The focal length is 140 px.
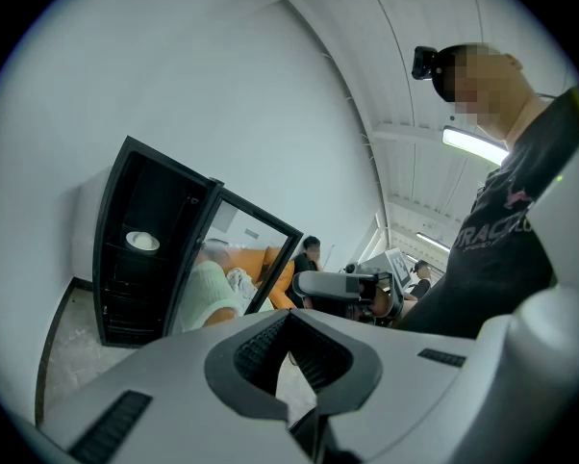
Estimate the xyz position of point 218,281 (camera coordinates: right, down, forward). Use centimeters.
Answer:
(-35.2, 24.7, 65.7)

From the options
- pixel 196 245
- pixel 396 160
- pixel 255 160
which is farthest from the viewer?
pixel 396 160

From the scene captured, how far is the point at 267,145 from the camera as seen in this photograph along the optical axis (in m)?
1.103

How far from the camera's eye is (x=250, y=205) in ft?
1.685

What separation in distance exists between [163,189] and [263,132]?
853mm

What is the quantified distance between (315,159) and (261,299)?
4.971ft

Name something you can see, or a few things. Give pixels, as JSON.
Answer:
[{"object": "person", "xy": [310, 256]}]

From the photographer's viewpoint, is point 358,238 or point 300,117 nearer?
point 300,117

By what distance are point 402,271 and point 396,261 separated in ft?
0.066

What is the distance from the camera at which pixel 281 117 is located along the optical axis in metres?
1.071

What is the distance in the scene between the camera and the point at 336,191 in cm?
200.0

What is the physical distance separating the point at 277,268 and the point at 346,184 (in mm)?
2026

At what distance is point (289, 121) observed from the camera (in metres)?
1.136

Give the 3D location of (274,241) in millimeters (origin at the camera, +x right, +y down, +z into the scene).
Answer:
(-59, 36, 570)

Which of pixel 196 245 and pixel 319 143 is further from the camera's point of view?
pixel 319 143

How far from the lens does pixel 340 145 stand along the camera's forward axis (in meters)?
1.718

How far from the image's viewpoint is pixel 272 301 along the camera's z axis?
1.078 m

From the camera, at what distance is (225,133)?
856 mm
